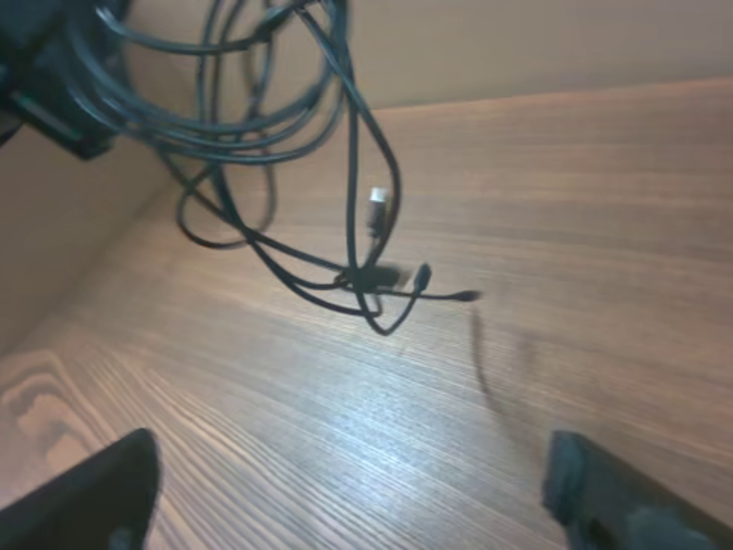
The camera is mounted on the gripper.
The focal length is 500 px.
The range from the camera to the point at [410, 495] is 0.364 metres.
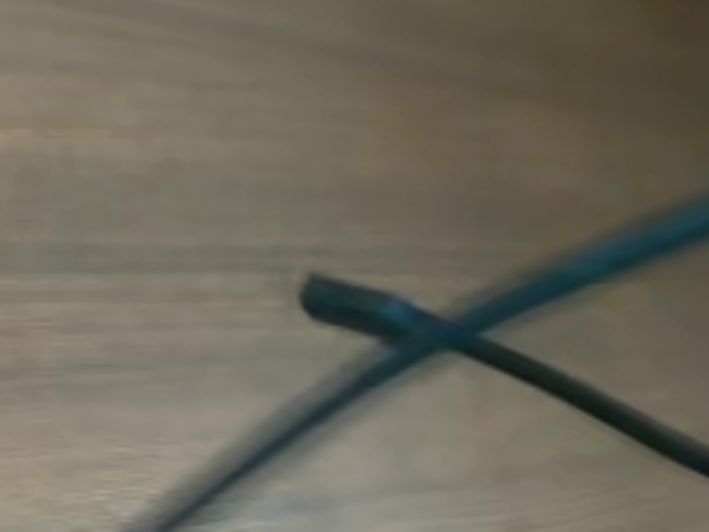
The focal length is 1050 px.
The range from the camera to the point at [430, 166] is 0.539 metres.
